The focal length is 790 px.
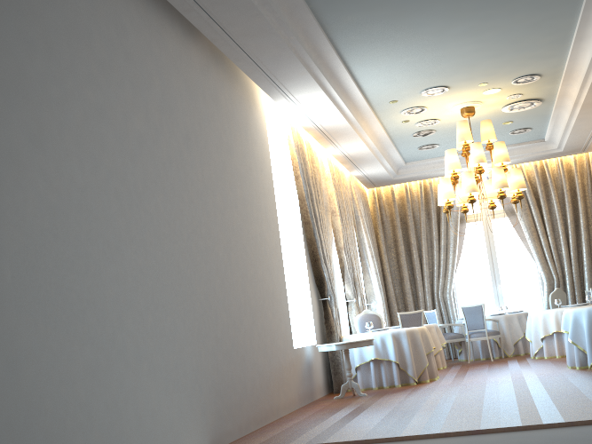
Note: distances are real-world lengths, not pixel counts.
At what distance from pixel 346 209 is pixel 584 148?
5.50m

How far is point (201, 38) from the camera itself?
28.2 feet

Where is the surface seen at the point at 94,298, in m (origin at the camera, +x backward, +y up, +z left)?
(-5.40, -0.53, 1.39)

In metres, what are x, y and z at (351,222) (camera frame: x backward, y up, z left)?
(-15.36, -0.01, -1.09)

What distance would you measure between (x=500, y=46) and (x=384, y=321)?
6619mm

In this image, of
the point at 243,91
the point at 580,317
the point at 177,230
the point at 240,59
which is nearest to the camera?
the point at 177,230

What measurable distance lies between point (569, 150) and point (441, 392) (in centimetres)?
860

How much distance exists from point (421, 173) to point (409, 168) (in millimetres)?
287

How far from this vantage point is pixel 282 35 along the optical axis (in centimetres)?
839

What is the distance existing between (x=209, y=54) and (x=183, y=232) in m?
2.53

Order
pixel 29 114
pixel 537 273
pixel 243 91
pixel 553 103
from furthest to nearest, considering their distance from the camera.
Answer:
pixel 537 273, pixel 553 103, pixel 243 91, pixel 29 114

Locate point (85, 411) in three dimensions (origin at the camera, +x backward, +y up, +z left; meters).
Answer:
(-5.05, -1.23, 1.36)

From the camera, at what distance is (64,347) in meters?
4.93

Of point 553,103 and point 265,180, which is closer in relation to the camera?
point 265,180

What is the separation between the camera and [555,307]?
15.4m

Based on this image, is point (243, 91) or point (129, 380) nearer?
point (129, 380)

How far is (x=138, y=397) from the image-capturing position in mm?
5817

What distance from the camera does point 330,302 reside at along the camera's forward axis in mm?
12307

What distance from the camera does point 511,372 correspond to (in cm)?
1178

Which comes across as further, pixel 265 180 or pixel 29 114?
pixel 265 180

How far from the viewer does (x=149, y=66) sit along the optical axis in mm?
7038

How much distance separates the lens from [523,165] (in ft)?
57.6

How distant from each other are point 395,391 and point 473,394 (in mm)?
1920
